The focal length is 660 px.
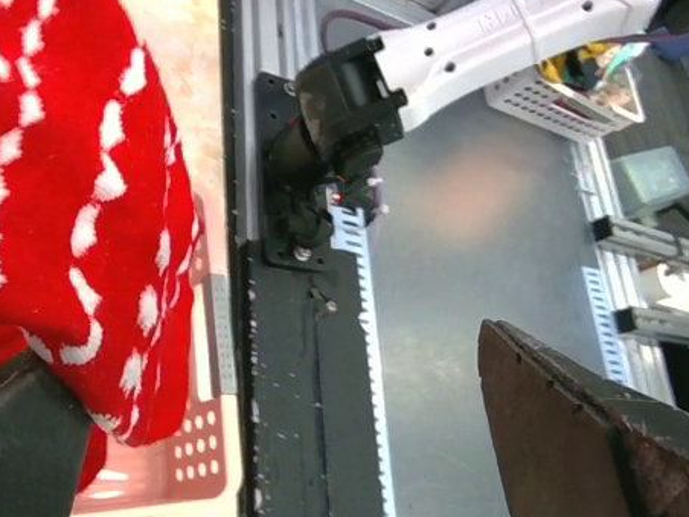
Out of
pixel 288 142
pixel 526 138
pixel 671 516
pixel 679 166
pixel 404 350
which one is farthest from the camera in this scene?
pixel 679 166

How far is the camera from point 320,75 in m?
0.498

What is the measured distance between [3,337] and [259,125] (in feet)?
0.985

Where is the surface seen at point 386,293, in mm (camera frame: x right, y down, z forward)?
(38, 33, 631)

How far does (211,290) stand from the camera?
42.4 cm

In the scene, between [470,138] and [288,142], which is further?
[470,138]

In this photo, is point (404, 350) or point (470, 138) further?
point (470, 138)

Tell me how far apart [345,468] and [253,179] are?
10.13 inches

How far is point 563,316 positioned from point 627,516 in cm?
72.7

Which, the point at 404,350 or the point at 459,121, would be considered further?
the point at 459,121

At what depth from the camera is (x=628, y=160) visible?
261.7 centimetres

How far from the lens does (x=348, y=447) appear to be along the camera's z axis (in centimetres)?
53.8

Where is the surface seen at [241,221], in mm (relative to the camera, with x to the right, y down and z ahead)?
(-90, -32, 564)

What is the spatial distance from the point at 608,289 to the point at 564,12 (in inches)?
18.79

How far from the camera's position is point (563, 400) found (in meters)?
0.106

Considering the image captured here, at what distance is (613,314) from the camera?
2.759 ft

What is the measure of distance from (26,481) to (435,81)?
431 millimetres

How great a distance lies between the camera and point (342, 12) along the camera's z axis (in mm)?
748

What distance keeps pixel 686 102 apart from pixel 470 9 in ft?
11.599

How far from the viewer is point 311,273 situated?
581 mm

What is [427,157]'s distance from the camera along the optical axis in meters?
0.741

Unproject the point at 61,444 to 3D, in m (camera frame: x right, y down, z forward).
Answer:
(-0.053, 0.035, 0.119)

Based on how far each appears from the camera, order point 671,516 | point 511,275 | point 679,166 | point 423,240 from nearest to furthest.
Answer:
point 671,516 → point 423,240 → point 511,275 → point 679,166
